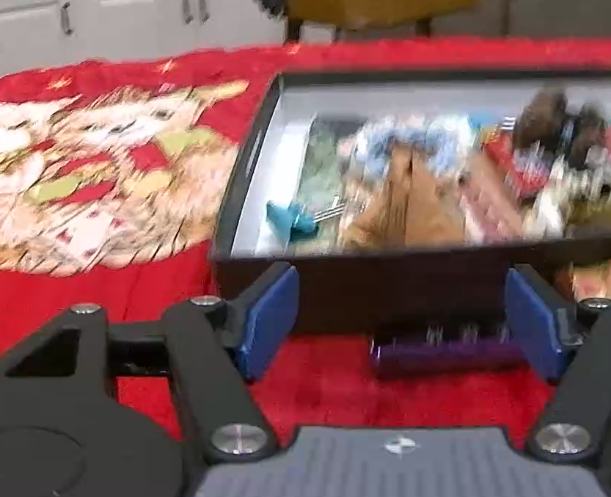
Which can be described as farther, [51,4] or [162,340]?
[51,4]

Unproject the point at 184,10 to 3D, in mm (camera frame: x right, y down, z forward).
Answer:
(-416, -746, 1637)

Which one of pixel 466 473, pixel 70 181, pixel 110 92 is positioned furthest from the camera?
pixel 110 92

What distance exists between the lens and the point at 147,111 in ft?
1.444

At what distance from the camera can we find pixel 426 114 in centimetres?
37.3

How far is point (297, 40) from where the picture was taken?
1.116 meters

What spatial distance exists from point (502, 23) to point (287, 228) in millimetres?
1298

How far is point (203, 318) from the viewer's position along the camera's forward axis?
0.336 feet

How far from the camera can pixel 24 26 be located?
166.7cm

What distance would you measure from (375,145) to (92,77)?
376 millimetres

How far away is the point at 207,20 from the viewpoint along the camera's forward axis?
1656 millimetres

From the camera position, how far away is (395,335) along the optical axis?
0.653 ft

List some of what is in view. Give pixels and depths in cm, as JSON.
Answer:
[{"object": "black box", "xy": [355, 293], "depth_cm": 20.3}]

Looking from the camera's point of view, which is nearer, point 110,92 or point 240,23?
point 110,92

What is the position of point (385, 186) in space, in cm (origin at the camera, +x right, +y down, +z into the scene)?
(3.4, -2.6, 23.3)

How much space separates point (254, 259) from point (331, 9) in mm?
945

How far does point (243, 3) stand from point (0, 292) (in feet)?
5.205

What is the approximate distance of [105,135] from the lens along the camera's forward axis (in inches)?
15.94
